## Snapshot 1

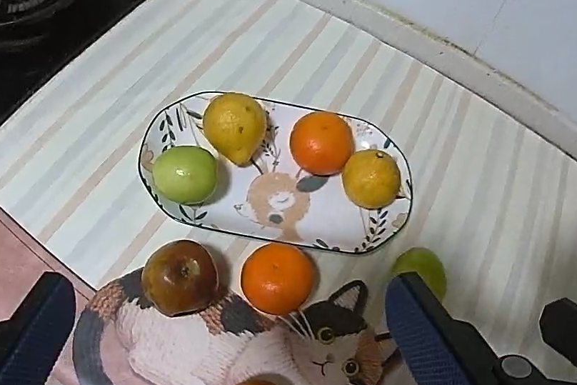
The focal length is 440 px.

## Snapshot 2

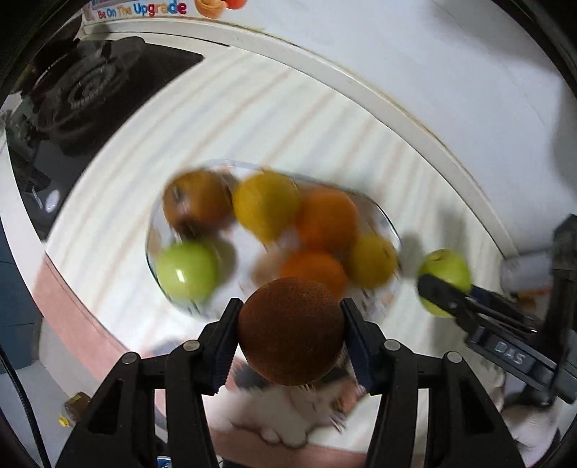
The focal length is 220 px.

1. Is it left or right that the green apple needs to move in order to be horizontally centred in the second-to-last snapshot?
right
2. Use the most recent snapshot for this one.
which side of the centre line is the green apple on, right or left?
left
